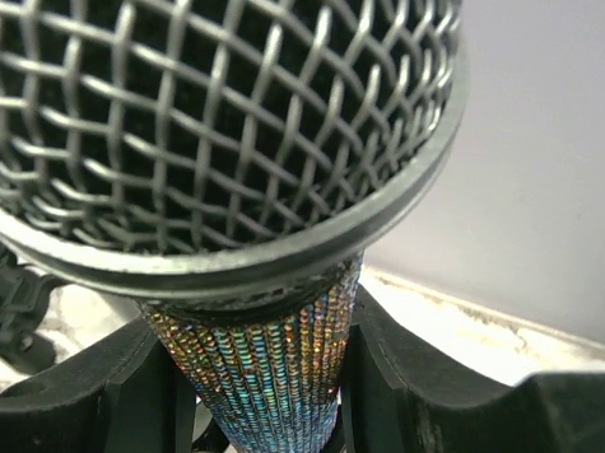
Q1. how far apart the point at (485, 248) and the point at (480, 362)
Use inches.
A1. Just about 4.7 inches.

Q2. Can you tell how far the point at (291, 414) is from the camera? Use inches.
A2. Roughly 4.6 inches from the viewpoint.

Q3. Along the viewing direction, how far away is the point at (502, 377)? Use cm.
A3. Maybe 50.0 centimetres.

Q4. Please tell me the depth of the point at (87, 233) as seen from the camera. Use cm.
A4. Looks like 5.4 centimetres.

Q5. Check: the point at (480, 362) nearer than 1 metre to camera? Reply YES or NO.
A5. YES

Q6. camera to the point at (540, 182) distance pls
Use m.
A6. 0.397 metres or so.

